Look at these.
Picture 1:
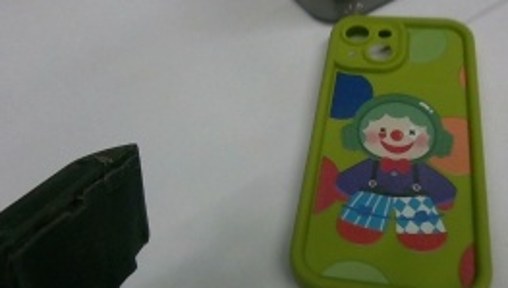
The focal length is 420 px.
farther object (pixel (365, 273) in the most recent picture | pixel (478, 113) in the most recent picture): pixel (478, 113) in the most recent picture
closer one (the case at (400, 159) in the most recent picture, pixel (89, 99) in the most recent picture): the case at (400, 159) in the most recent picture
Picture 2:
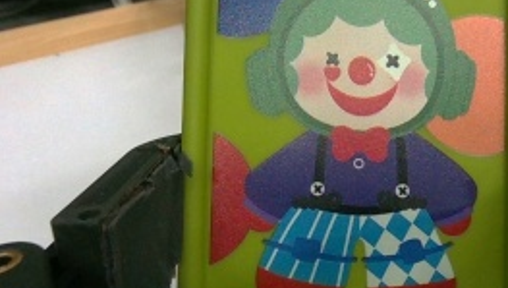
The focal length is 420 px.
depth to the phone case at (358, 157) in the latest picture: 8cm
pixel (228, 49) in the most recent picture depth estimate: 9cm
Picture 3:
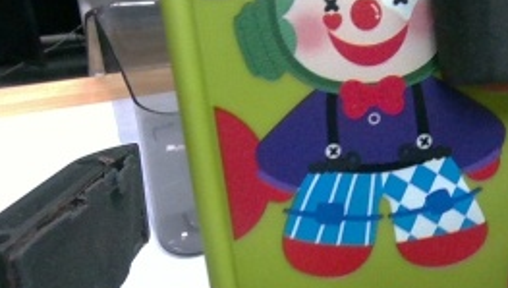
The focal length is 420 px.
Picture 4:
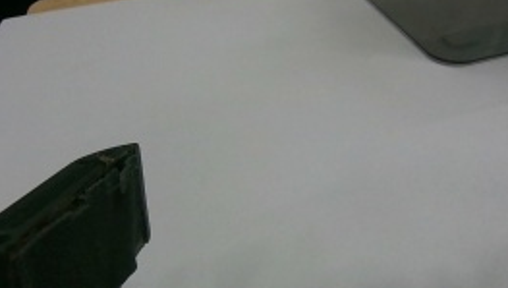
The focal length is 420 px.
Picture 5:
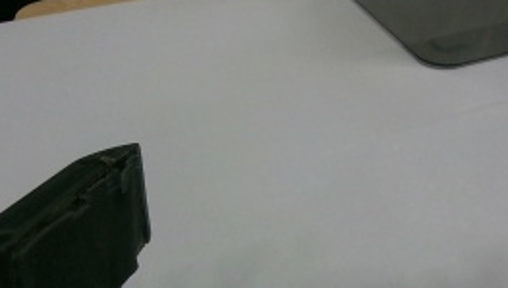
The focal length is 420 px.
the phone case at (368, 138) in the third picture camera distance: 7cm
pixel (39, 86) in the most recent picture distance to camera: 30cm
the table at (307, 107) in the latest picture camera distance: 25cm
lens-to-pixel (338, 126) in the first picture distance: 19cm
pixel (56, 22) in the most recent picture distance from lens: 37cm
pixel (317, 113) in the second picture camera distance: 8cm
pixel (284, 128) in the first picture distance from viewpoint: 21cm
